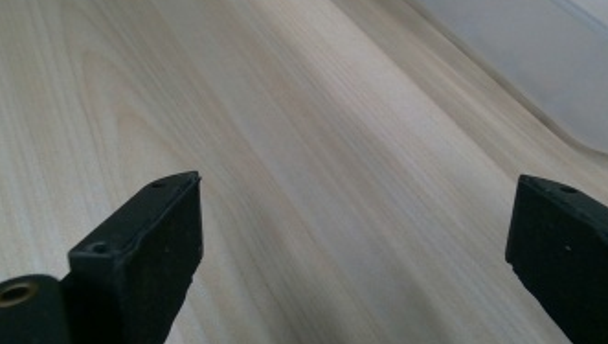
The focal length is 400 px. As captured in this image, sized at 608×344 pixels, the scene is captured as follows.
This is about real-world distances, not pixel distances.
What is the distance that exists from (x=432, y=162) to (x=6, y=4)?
0.729ft

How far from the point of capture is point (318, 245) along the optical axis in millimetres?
139

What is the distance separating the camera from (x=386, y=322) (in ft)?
0.41

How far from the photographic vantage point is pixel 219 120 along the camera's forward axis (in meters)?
0.17

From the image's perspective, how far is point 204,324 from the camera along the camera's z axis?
12.8cm

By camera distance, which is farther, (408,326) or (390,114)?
(390,114)

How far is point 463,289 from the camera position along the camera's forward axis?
13.1 cm

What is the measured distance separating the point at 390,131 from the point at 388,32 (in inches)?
2.24

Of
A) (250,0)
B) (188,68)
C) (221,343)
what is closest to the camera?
(221,343)

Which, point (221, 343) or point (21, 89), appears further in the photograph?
point (21, 89)

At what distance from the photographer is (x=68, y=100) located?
0.17 meters

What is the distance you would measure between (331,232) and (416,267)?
0.03 meters

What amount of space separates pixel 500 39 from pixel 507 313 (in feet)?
0.34

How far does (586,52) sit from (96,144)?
0.591ft

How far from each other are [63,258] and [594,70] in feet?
0.62

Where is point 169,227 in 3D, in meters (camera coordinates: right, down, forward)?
(-0.025, 0.010, 0.076)

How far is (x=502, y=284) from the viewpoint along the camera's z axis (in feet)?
0.43

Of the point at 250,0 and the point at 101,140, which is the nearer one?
the point at 101,140

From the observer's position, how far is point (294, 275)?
135 mm

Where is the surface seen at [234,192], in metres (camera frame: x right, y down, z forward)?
(-0.026, 0.007, 0.150)

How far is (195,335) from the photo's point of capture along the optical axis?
0.415 ft

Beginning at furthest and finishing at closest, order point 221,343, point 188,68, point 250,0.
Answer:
point 250,0 → point 188,68 → point 221,343

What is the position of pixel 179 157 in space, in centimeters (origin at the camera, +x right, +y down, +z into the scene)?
(-4.9, -0.6, 15.8)
